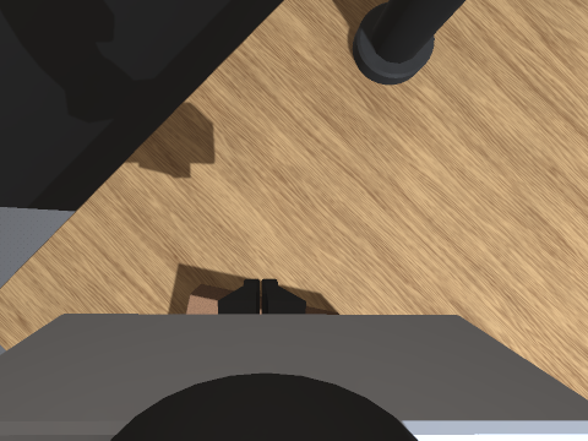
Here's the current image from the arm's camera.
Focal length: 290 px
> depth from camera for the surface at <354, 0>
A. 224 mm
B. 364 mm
B.
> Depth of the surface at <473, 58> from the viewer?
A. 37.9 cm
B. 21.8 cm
A.
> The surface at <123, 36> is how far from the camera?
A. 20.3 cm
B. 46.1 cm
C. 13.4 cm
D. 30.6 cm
B.
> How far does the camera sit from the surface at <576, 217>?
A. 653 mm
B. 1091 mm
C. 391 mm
C.
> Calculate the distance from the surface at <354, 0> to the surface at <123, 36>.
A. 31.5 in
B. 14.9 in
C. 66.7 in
B.
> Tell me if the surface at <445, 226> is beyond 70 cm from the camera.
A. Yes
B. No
B.
